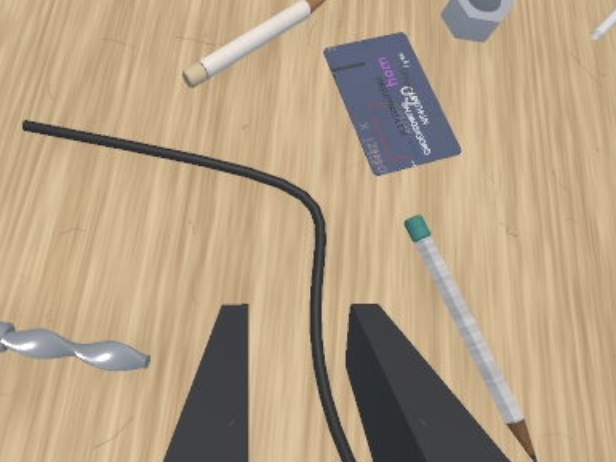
| the pencil at pixel (469, 333)-to-card at pixel (391, 103) depth gap | 4.1 cm |
| the pen at pixel (252, 40)-to-point (490, 51) depth gap | 4.0 cm |
| point (468, 267)-to-point (368, 19) depth gap | 3.8 cm |
| depth reading for the nut at pixel (472, 19) | 26.5 cm |
| camera-to-point (197, 115) distance | 23.2 cm |
| est. distance the pencil at pixel (469, 333) to the nut at pixel (472, 19) | 18.0 cm |
